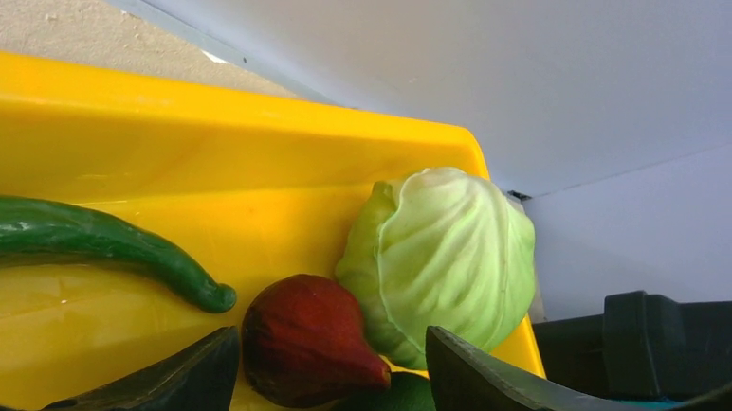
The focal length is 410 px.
1. Is the gripper pointing at the yellow tray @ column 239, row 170 tightly enough, meaning within 3 centimetres? (yes/no)
no
2. Let me know the depth of the food @ column 311, row 362. A rough figure will do. Use a full sentence.
The camera sees the food @ column 311, row 362 at a depth of 14 centimetres.
3. In the approach direction, what's the distance between the fingertips and the yellow tray? A rough figure will do. Use a full sentence.
Projected onto the approach axis, the distance from the fingertips to the yellow tray comes to 5 centimetres.
